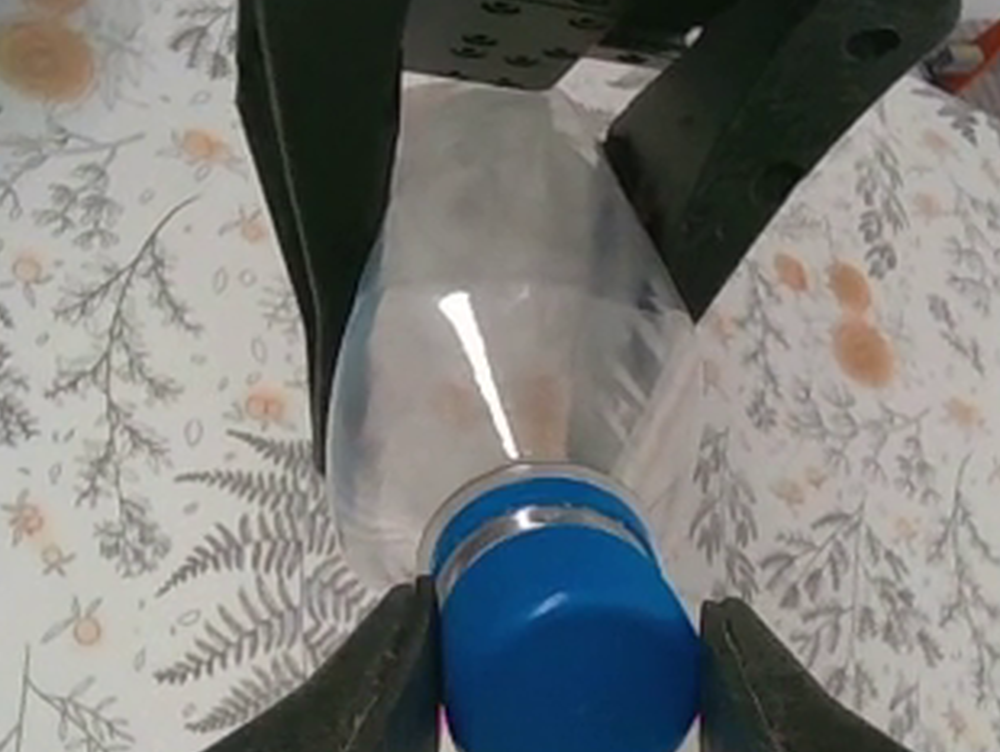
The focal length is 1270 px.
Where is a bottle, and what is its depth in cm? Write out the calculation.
Pixel: (514, 382)
Endpoints: (327, 447), (691, 443)
Size in the image = √((691 − 327)² + (447 − 443)²) = 364 px
Physical size ≈ 5.4 cm
Depth = focal length × physical size ÷ size in the image = 1270 × 5.4 ÷ 364 = 18.8 cm
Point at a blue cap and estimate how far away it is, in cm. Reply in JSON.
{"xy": [566, 627], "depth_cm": 13.7}
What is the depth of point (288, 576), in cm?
45.6
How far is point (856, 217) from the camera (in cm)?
70.8
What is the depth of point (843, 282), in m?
0.678
